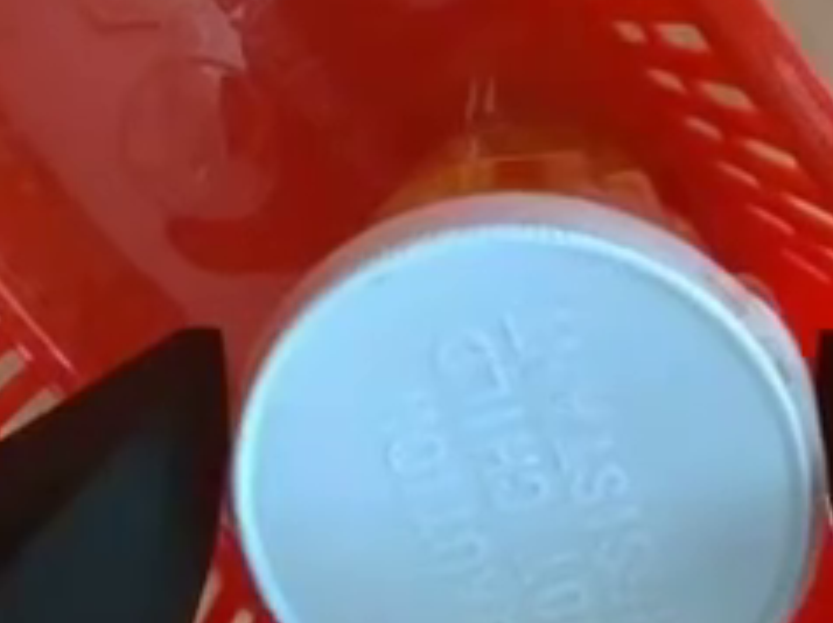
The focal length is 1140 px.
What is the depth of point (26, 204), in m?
0.16
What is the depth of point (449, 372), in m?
0.09
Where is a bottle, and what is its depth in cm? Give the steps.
Pixel: (523, 463)
Edges: (232, 474), (824, 474)
Span in the image = 824 - 232 = 592 px
Real span: about 4.7 cm
Depth = focal length * real span / span in the image = 1140 * 4.7 / 592 = 9.1 cm
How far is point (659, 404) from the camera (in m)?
0.09
